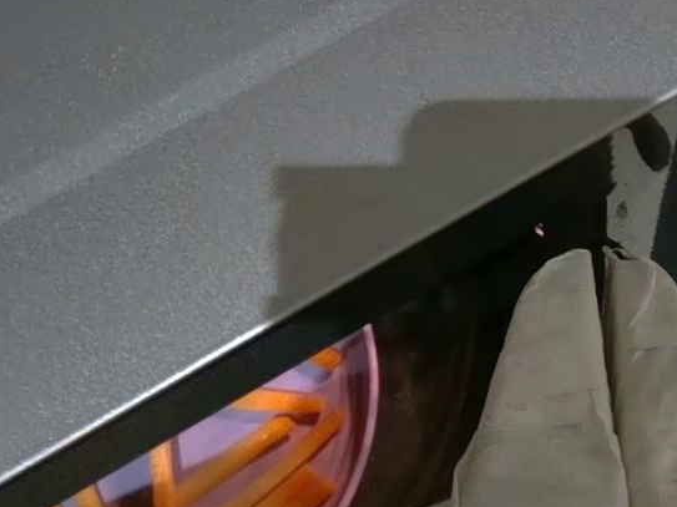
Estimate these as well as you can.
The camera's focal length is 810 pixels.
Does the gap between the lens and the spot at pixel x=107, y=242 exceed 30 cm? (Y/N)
N
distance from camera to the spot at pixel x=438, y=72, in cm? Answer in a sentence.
The spot at pixel x=438, y=72 is at a depth of 13.3 cm.
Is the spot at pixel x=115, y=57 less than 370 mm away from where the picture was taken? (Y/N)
Y
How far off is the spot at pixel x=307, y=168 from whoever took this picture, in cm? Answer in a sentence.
The camera sees the spot at pixel x=307, y=168 at a depth of 13.4 cm.
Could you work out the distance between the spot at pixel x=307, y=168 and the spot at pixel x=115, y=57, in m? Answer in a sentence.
The direct distance between the spot at pixel x=307, y=168 and the spot at pixel x=115, y=57 works out to 0.043 m.
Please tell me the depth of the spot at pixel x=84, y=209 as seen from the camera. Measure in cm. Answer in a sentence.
The spot at pixel x=84, y=209 sits 14.3 cm from the camera.
